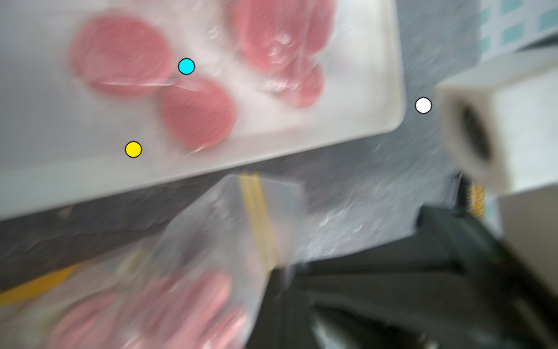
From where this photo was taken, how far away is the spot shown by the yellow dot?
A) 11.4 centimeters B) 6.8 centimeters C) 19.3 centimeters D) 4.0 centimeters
A) 11.4 centimeters
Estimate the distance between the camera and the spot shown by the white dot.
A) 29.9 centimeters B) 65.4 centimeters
A) 29.9 centimeters
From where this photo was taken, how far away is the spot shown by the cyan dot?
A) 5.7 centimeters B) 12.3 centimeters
B) 12.3 centimeters
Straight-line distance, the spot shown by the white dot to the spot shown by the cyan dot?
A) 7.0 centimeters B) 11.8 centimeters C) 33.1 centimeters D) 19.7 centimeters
C) 33.1 centimeters
